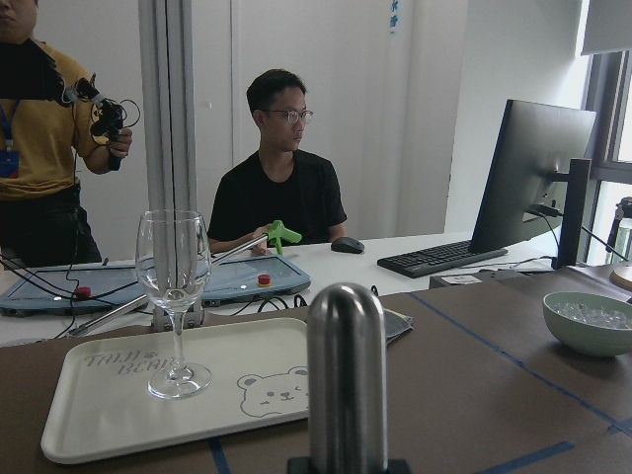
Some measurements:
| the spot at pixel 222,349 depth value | 0.6 m |
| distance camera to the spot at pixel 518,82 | 2.4 m |
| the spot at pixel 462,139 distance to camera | 2.3 m |
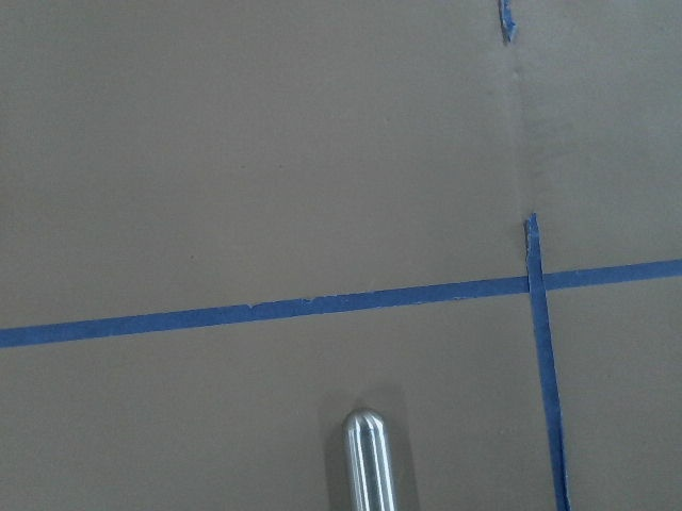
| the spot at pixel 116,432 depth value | 0.3 m |
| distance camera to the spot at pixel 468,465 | 0.3 m |
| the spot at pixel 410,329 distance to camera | 0.3 m |
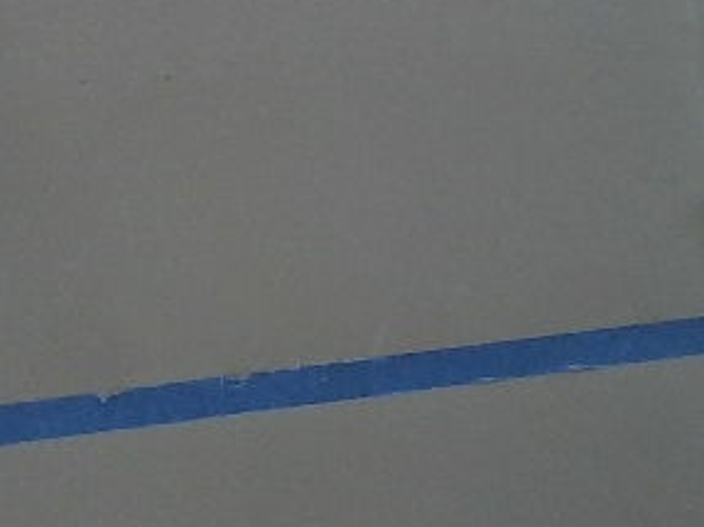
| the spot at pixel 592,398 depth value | 0.3 m |
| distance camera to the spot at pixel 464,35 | 0.3 m |
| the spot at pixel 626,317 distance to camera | 0.3 m |
